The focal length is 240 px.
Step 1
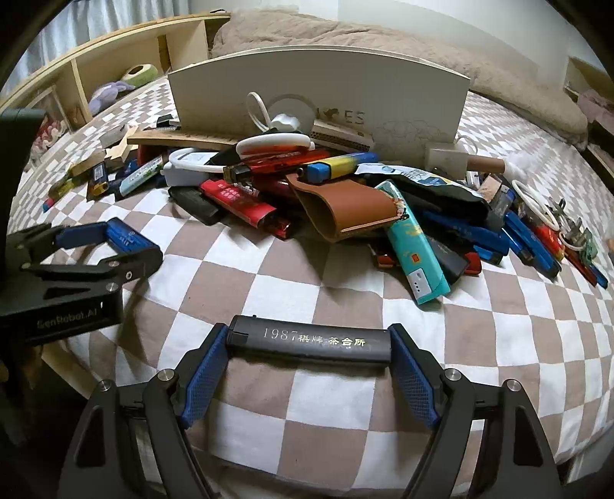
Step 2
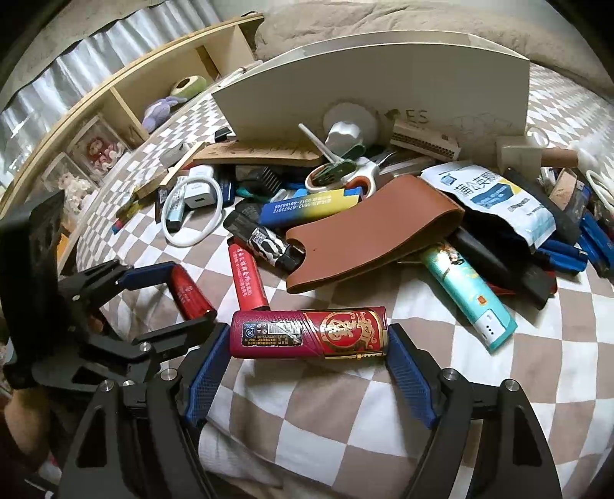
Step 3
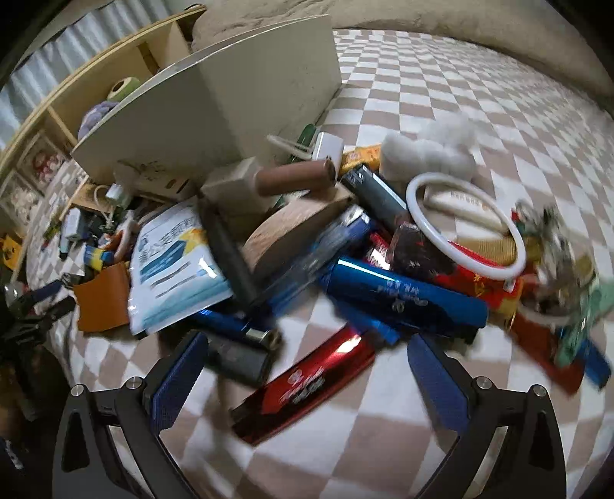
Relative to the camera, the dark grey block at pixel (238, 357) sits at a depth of 4 inches.
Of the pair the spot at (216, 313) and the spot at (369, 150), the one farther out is the spot at (369, 150).
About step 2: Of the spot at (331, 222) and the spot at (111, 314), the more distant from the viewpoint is the spot at (111, 314).
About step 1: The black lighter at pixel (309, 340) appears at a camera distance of 4 inches.
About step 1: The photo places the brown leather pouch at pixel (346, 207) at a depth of 4 inches.
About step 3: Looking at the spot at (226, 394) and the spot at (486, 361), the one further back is the spot at (226, 394).
